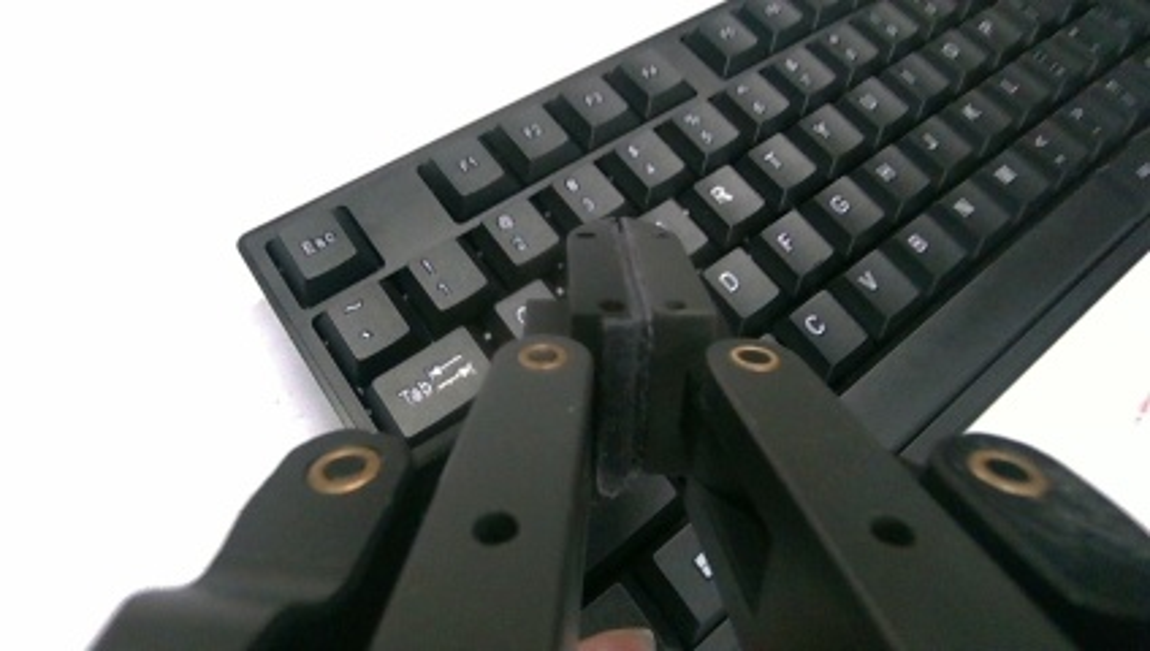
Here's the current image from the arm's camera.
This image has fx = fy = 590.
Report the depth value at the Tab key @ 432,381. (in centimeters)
11.5cm
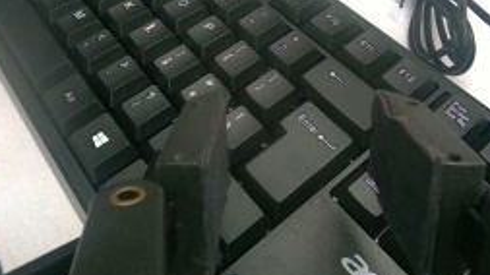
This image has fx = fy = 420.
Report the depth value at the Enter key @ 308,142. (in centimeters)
13.9cm
